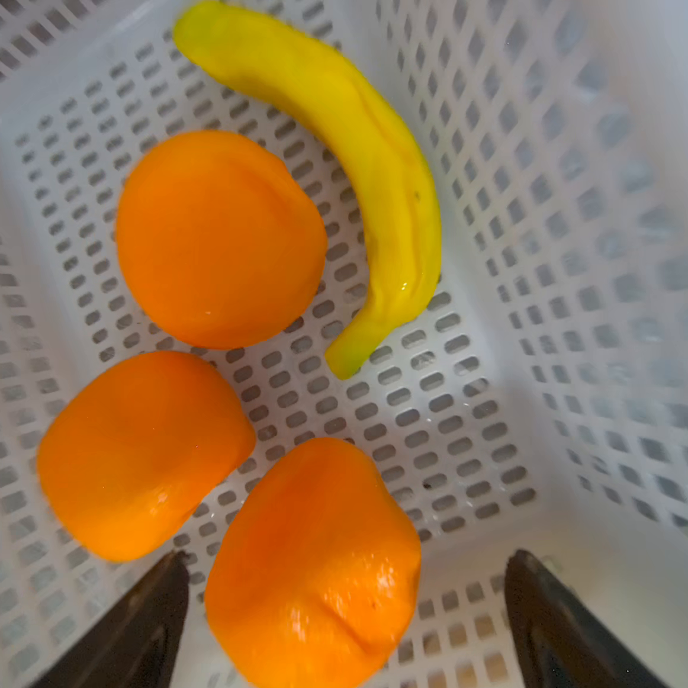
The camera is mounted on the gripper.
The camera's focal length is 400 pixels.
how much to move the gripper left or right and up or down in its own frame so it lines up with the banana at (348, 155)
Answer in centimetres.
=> left 0.1 centimetres / up 8.1 centimetres
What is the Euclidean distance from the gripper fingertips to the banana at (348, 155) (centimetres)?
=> about 13.2 centimetres
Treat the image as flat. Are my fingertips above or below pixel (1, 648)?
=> above
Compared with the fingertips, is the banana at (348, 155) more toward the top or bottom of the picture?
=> top
